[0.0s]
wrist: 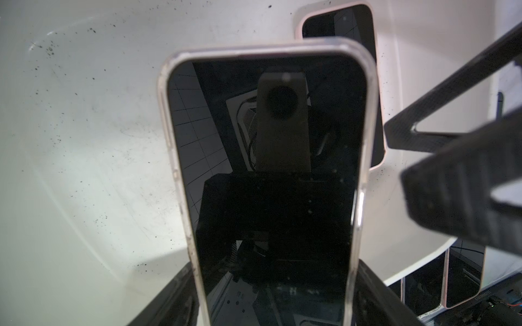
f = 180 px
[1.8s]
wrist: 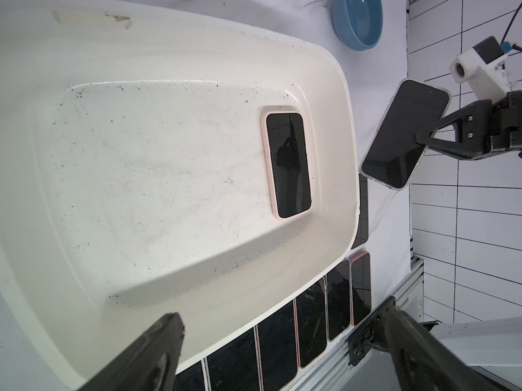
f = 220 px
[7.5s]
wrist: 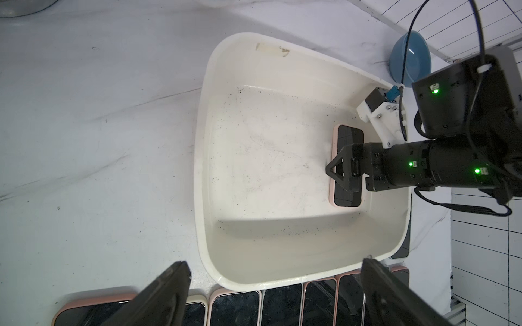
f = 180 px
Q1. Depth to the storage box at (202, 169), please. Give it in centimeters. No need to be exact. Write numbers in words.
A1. eighteen centimetres

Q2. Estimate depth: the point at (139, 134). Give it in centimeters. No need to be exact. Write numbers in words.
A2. twenty-two centimetres

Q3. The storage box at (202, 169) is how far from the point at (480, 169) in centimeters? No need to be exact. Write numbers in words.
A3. twenty-six centimetres

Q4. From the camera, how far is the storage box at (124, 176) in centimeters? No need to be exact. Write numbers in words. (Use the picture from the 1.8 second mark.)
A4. twenty-three centimetres

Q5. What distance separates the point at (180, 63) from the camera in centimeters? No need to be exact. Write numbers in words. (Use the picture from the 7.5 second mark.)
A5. twenty-five centimetres

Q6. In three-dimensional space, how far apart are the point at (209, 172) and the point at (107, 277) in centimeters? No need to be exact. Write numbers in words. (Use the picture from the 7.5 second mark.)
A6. sixteen centimetres

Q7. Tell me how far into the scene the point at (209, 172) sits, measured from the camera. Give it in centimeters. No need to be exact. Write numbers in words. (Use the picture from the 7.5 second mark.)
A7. twenty-six centimetres

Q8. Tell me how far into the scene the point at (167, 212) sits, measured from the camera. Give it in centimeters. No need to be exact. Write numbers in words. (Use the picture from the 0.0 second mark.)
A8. eighteen centimetres

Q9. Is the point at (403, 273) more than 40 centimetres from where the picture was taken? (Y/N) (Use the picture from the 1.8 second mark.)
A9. Y

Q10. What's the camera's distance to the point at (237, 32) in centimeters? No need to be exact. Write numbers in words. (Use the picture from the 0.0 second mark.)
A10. fifteen centimetres

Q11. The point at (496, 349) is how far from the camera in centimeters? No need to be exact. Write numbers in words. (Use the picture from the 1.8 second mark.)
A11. thirty-one centimetres

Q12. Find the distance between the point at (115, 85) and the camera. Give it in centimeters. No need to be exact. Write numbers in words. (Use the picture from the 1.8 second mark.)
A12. twenty-two centimetres

